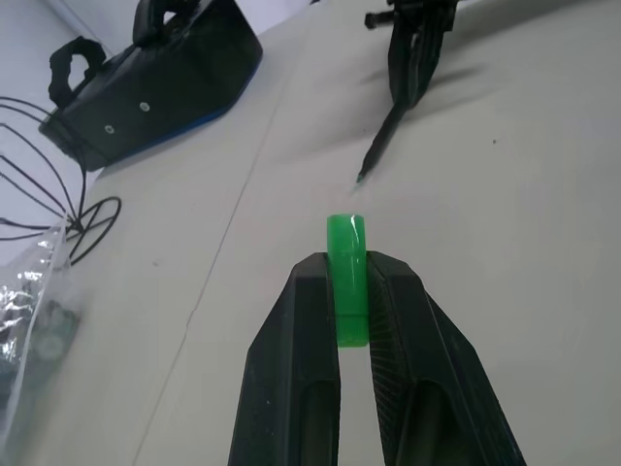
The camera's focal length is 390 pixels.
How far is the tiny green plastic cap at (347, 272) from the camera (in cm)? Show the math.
Actual size ≈ 3.1 cm
Edges: (345, 214), (350, 346)
Apparent size = √((350 − 345)² + (346 − 214)²) = 132 px
Depth = focal length × actual size / apparent size = 390 × 3.1 / 132 = 9.2 cm
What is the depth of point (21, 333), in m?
0.315
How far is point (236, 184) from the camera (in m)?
0.387
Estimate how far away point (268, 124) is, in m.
0.439
